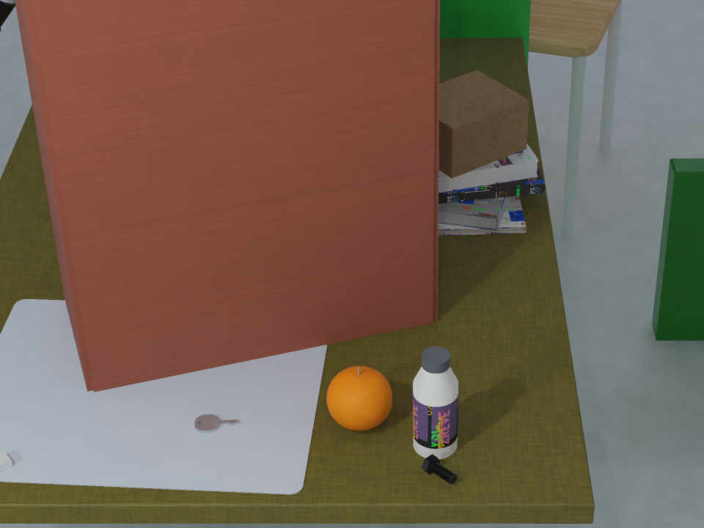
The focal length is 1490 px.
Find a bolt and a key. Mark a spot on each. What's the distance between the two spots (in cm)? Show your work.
Bolt: at (438, 469), depth ~ 157.6 cm
Key: at (211, 423), depth ~ 166.1 cm
Difference across the image ~ 25.0 cm
Depth difference = 166.1 - 157.6 = 8.5 cm
Total distance = sqrt(difference across the image**2 + depth difference**2) = sqrt(25.0**2 + 8.5**2) = 26.4 cm
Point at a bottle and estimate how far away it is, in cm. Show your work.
Position in the image: (435, 405)
Edges: (413, 402), (457, 402)
Span in pixels = 457 - 413 = 44 px
Real span ~ 4.7 cm
Distance = focal length * real span / span in pixels = 1490 * 4.7 / 44 = 159.2 cm
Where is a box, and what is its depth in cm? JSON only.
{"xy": [479, 123], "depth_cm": 193.5}
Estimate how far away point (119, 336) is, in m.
1.686
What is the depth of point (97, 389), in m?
1.717
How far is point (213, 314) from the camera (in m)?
1.707
